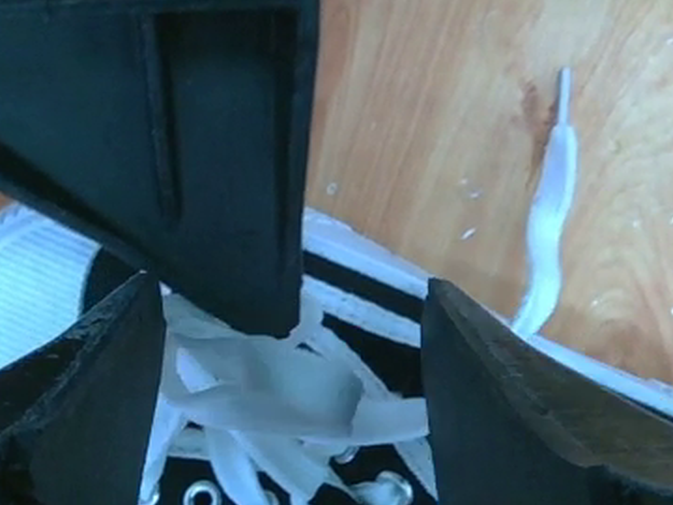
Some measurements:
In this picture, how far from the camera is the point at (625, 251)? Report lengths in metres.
0.218
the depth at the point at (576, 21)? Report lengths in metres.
0.219
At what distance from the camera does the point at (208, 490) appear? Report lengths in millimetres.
184
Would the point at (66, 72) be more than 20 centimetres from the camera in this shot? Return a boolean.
False
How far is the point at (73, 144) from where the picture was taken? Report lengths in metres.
0.129
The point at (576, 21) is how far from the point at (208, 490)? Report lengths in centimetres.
15.4
